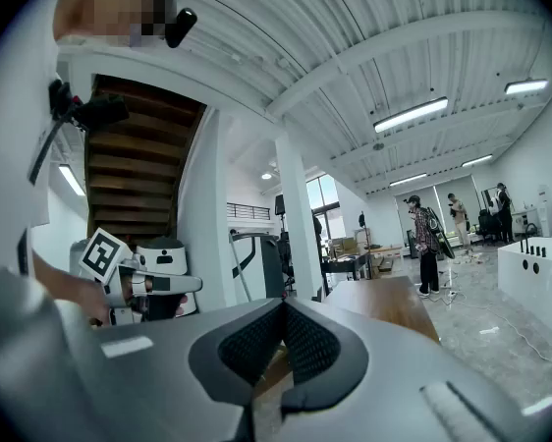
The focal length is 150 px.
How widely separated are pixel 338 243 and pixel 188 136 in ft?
19.007

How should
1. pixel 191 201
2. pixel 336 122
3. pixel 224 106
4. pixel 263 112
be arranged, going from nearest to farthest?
pixel 224 106, pixel 263 112, pixel 191 201, pixel 336 122

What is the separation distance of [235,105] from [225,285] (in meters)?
1.744

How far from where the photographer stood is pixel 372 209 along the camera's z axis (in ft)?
16.617

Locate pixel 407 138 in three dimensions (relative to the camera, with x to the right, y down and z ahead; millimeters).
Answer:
(2293, -1481, 1879)

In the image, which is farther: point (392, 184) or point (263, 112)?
point (392, 184)

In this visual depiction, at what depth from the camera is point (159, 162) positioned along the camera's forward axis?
5.316ft

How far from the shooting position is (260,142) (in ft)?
18.181

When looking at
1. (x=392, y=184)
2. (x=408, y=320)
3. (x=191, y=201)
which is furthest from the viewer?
(x=392, y=184)

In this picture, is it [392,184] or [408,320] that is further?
[392,184]

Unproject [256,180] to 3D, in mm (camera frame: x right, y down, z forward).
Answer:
(-1137, -2408, 8561)

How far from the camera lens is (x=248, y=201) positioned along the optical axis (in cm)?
791.5

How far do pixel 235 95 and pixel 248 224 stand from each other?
6577 millimetres

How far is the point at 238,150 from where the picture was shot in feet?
19.597

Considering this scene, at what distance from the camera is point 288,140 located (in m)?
1.780

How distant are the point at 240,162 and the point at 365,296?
7324mm

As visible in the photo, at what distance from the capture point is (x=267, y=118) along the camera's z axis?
5.218 feet

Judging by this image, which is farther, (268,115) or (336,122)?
(336,122)

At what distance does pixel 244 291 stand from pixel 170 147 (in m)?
1.916

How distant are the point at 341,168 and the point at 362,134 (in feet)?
3.887

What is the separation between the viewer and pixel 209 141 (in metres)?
1.426

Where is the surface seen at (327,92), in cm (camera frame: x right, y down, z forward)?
(62.1, -160.9, 145.4)

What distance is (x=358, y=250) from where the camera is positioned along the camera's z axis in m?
5.147
